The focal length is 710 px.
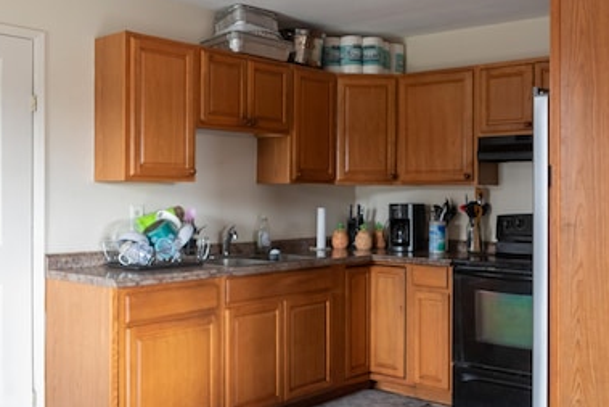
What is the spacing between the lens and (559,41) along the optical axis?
1.89 meters

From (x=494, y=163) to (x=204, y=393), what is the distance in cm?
232

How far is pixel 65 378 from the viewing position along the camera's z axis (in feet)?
11.1

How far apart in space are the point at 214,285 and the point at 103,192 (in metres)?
0.79

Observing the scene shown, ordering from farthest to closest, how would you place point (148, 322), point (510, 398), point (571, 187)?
1. point (510, 398)
2. point (148, 322)
3. point (571, 187)

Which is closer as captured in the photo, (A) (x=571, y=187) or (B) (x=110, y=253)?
(A) (x=571, y=187)

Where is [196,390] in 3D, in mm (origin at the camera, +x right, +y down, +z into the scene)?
(-525, 910, 3440)

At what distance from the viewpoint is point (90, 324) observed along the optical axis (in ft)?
10.5

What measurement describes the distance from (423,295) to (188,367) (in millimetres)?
1569

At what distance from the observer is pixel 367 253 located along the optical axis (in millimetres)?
4650

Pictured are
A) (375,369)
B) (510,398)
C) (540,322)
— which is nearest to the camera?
(540,322)

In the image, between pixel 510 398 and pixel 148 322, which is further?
pixel 510 398

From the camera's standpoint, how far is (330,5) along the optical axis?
165 inches

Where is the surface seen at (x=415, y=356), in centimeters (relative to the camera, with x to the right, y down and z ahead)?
(68, 94, 432)

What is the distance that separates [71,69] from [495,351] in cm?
269

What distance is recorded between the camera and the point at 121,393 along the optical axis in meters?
3.12

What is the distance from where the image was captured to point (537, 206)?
7.60 ft

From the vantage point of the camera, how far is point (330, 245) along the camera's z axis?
507 centimetres

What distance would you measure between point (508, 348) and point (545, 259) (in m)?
1.64

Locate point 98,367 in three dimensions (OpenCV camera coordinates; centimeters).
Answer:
(-91, 73, 315)

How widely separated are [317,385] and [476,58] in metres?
2.36

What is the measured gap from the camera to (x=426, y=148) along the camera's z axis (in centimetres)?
464
